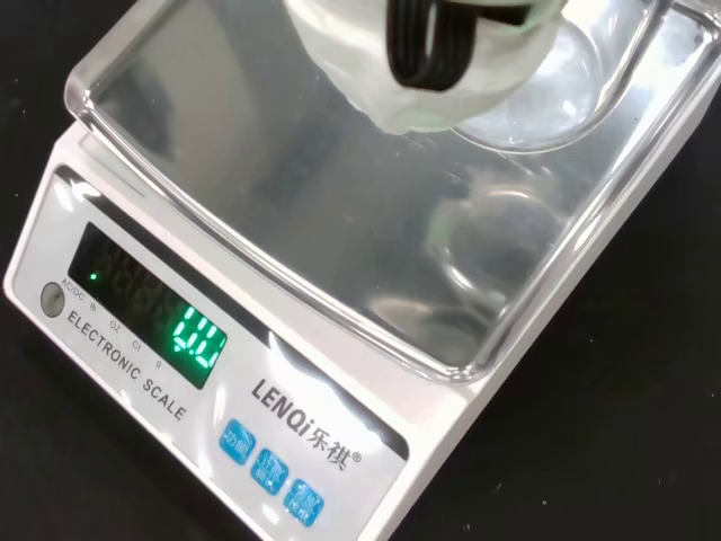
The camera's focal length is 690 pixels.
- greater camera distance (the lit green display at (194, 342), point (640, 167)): the lit green display at (194, 342)
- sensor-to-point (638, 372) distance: 0.267 metres
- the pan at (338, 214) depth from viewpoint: 0.228 metres
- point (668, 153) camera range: 0.248 metres
